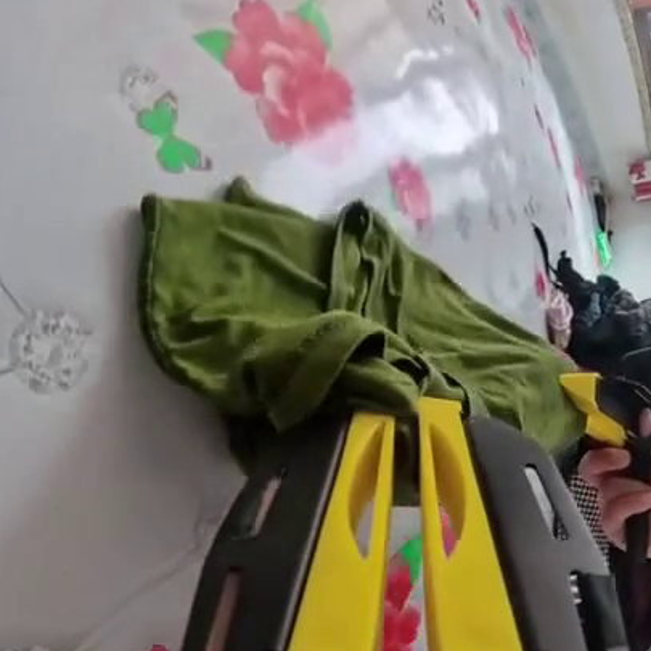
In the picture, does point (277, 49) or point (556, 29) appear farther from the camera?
point (556, 29)

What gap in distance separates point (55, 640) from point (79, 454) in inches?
3.29

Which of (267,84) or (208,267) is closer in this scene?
(208,267)

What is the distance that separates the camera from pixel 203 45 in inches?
10.87

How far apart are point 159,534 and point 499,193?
711 millimetres

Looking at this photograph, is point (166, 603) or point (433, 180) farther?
point (433, 180)

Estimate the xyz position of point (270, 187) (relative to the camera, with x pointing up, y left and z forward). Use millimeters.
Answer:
(95, 39, 309)

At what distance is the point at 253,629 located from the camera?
2.41 inches

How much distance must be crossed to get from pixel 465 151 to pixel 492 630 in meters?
0.665

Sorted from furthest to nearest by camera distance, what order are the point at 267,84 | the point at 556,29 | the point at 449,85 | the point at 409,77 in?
the point at 556,29
the point at 449,85
the point at 409,77
the point at 267,84

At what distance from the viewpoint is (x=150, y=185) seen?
0.777 feet

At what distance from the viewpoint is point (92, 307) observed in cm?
20.3

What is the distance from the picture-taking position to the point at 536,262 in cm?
84.0

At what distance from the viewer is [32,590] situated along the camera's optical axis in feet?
0.495

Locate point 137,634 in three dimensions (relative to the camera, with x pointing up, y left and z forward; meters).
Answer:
(-0.141, 0.098, 0.178)

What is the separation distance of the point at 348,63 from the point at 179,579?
0.442 m

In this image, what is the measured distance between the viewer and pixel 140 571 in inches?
7.49

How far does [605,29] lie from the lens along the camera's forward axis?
4.589 feet

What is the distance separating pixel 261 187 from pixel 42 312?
0.541 ft

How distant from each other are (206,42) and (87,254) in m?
0.174

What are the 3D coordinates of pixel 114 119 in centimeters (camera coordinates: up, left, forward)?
(11.1, 11.5, 22.4)

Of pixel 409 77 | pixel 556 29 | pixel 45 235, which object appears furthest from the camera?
pixel 556 29

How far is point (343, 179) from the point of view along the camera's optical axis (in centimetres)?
37.5
